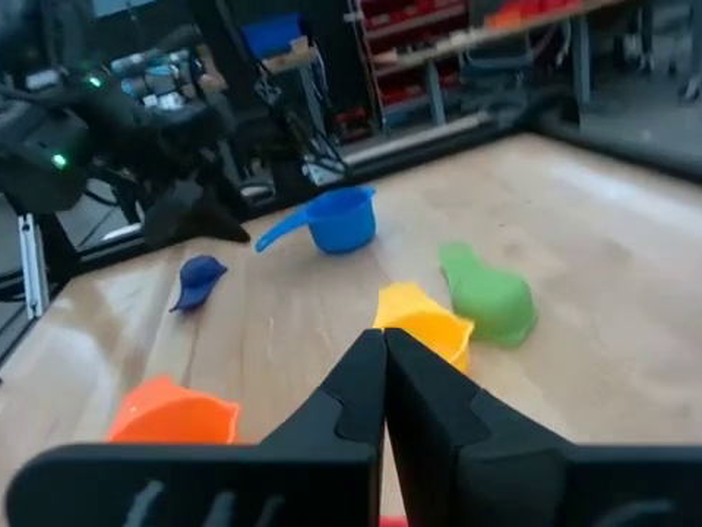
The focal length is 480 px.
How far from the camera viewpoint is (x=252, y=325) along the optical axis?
0.436 meters

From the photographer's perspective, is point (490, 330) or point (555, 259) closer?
point (490, 330)

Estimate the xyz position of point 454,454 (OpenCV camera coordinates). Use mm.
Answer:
(13, 24, 59)

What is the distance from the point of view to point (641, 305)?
13.00 inches

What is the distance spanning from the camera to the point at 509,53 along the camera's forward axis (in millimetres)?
3580

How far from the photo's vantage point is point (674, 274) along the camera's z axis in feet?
1.145

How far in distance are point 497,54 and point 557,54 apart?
1.622ft

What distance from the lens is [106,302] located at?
0.574 m

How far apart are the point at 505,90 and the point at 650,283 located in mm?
4019

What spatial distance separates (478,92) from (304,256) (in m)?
3.874

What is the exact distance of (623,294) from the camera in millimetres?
344

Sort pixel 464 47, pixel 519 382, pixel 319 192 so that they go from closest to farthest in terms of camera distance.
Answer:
pixel 519 382 < pixel 319 192 < pixel 464 47

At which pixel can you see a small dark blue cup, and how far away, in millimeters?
(202,278), 535 millimeters

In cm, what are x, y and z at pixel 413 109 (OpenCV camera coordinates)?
(47.9, -120.2, 371.3)

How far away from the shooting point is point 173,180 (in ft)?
1.393

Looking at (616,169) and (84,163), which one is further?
(616,169)

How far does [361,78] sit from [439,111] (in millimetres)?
726

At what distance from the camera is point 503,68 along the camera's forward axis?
11.957 feet
